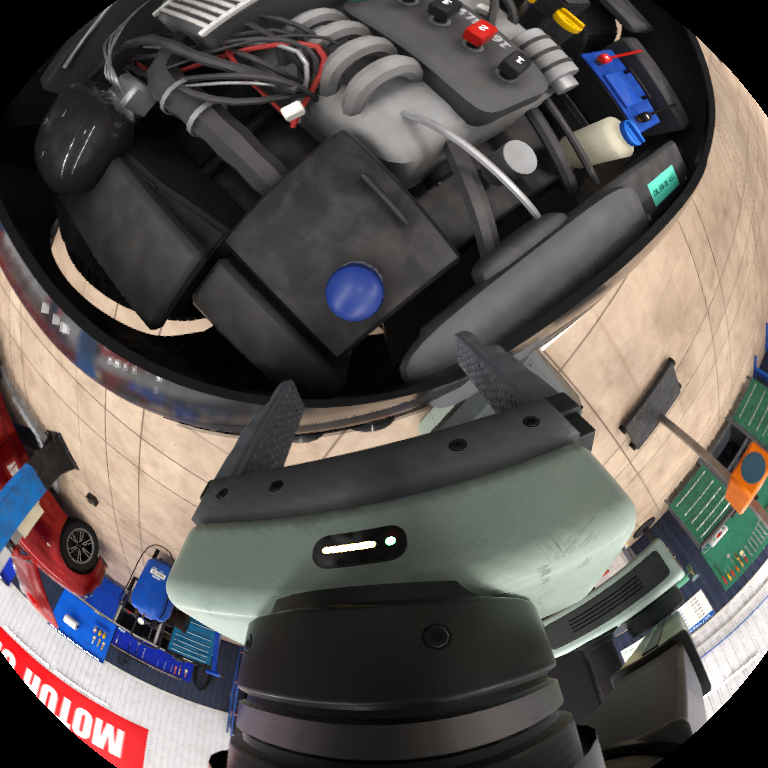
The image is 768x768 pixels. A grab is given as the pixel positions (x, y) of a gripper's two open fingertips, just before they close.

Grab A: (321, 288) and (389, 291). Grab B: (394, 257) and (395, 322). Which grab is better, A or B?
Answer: A

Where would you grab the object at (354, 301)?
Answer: [[323, 277], [386, 304]]

